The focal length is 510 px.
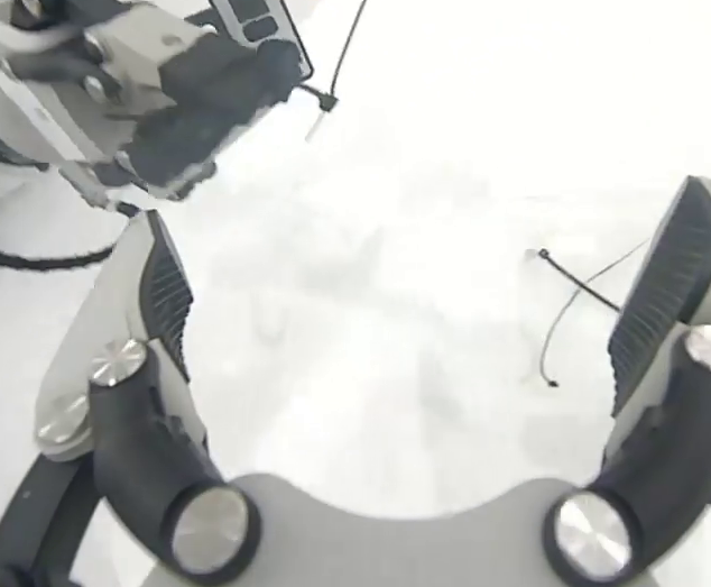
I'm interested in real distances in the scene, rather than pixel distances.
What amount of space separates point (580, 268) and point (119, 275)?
233mm

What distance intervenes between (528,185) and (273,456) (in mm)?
224

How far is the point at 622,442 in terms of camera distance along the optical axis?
7.2 cm

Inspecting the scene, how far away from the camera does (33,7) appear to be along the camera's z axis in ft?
0.478

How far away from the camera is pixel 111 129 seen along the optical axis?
0.571ft

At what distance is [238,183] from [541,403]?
0.295 metres

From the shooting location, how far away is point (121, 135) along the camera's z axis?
17.5 centimetres

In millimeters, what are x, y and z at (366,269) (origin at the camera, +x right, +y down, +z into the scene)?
(8, -19, 334)

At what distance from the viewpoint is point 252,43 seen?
9.52 inches

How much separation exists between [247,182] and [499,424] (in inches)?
10.79

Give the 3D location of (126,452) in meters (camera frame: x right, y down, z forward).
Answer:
(-0.030, 0.020, 0.078)

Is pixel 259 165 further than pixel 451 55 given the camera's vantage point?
Yes

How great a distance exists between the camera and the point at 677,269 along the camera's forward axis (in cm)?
8.2

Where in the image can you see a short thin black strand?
(584, 287)

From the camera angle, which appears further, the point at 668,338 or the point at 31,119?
the point at 31,119

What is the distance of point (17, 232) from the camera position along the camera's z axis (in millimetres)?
2046

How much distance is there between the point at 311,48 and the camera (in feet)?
1.413
